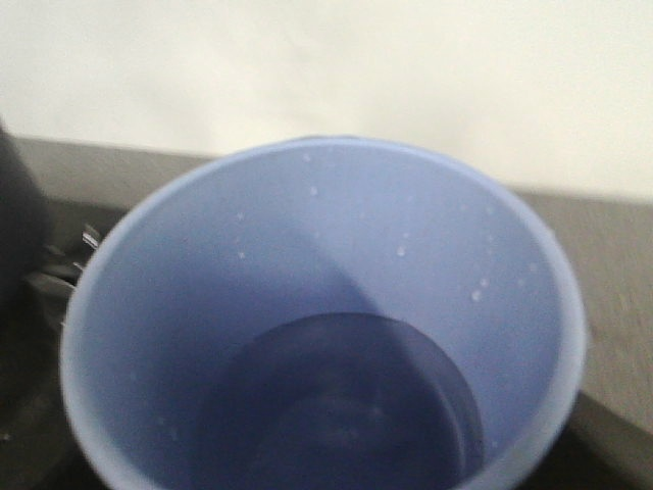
(1) I'd like to know which is nearer the camera: the spot at x=243, y=380 or the spot at x=492, y=112. Answer in JSON.
Solution: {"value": "spot at x=243, y=380"}
(2) What is the direct line distance between the spot at x=626, y=87 and the spot at x=243, y=380 in millimetres? Answer in JSON.
Solution: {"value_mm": 336}
(3) I need to know: is the spot at x=200, y=381 nearer the camera than the spot at x=626, y=87 is? Answer in JSON.
Solution: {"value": true}
(4) I'm trying to figure out if the spot at x=155, y=322 or the spot at x=5, y=431 is closer to the camera. Which? Answer in JSON.
Solution: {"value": "spot at x=155, y=322"}
(5) Distance of the spot at x=193, y=369 from camera < 240 millimetres? Answer in JSON.
Solution: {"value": true}
